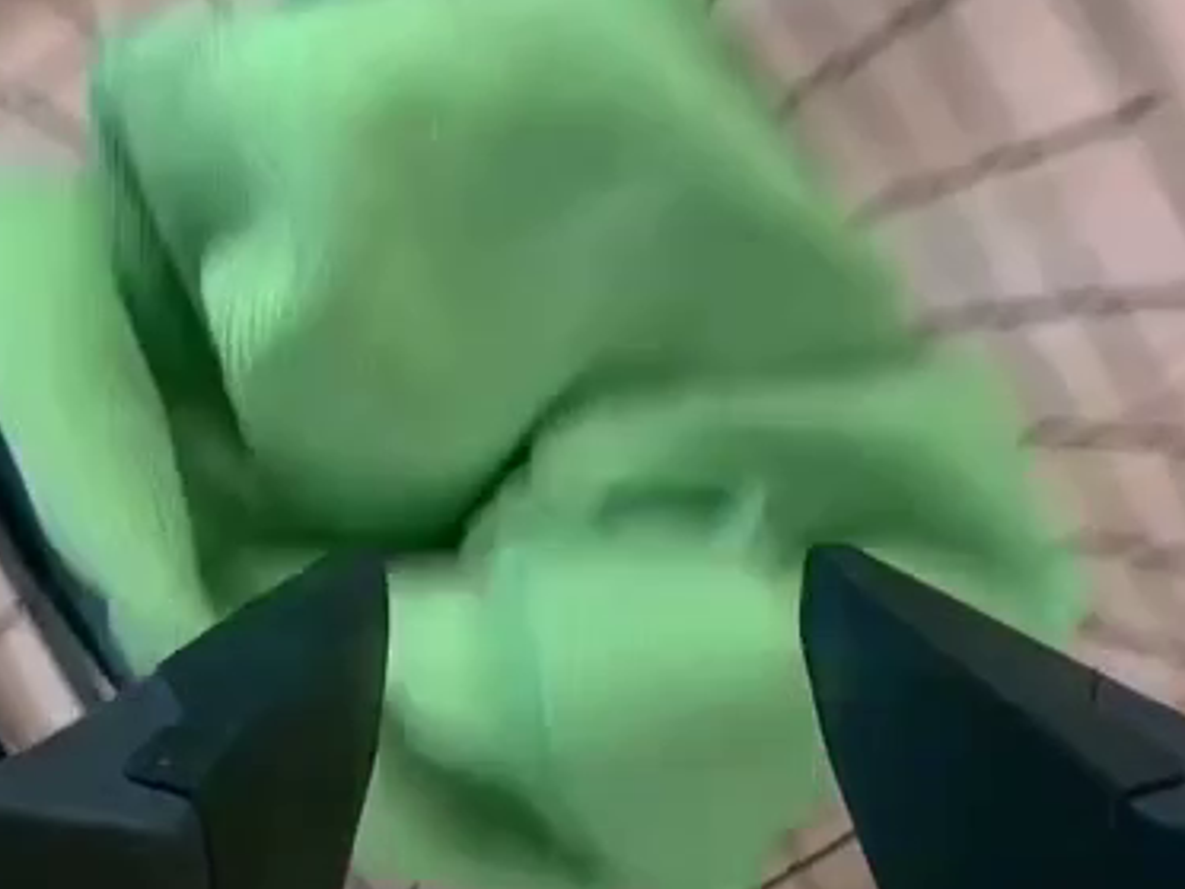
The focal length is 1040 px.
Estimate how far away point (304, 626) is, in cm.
8.2
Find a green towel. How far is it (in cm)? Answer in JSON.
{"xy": [447, 301], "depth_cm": 17.0}
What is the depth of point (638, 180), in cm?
16.5
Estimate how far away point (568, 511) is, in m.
0.183
